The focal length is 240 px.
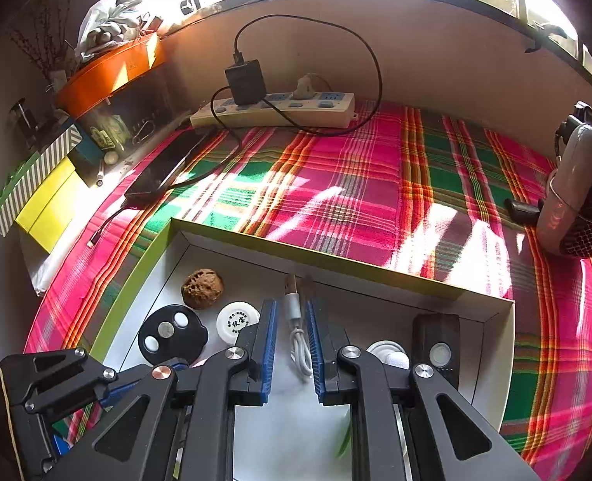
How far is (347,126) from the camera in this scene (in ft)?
0.89

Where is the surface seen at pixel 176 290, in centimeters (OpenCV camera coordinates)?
(-9.2, 3.9, 16.6)

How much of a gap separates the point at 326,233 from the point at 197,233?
97 millimetres

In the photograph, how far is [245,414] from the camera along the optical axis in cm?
11.0

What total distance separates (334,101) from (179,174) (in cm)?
22.1

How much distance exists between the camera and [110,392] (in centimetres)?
7.4

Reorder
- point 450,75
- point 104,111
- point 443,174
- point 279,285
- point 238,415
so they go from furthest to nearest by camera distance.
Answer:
1. point 104,111
2. point 450,75
3. point 443,174
4. point 279,285
5. point 238,415

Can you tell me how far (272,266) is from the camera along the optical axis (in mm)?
159

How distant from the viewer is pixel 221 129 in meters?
0.33

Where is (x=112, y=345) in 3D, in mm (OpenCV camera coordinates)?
(-132, 75, 122)

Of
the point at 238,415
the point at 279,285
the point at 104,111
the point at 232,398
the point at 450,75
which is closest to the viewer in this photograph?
the point at 232,398

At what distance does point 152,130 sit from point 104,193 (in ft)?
0.61

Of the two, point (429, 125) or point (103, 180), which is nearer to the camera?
point (429, 125)

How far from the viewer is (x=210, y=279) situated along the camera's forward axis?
0.14 meters

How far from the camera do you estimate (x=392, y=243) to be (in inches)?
6.56

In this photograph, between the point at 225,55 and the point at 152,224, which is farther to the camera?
the point at 225,55

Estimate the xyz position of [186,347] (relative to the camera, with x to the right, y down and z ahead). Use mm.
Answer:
(-66, 65, 124)

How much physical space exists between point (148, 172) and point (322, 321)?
0.30 m

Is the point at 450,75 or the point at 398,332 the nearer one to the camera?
the point at 398,332

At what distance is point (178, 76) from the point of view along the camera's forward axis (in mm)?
382

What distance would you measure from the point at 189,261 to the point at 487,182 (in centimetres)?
30.8

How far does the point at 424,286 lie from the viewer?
114mm

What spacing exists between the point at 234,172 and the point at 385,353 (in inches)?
8.73
